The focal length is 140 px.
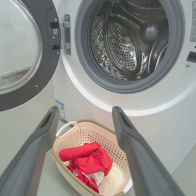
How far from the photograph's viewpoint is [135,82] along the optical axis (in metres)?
0.448

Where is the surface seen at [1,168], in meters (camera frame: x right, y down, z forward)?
(-0.385, 0.283, 0.468)

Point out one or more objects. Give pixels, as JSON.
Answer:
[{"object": "drum", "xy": [132, 40]}]

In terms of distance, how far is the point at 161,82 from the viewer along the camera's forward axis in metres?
0.394

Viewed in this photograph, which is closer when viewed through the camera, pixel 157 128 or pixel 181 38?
pixel 181 38

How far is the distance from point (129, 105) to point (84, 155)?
225mm

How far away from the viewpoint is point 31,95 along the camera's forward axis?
0.472m

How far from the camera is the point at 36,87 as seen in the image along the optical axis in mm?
472

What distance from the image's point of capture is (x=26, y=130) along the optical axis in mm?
659

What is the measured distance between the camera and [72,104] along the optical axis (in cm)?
61.2

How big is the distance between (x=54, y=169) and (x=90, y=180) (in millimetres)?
203

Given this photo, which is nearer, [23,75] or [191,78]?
[191,78]

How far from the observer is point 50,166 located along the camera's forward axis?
1.710 ft

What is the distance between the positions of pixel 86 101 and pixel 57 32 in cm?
26.8

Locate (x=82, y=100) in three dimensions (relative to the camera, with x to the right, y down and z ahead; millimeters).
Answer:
(-66, 9, 558)

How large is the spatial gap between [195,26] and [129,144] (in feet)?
1.143

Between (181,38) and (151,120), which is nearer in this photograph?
(181,38)

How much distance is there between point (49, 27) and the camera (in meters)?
0.436
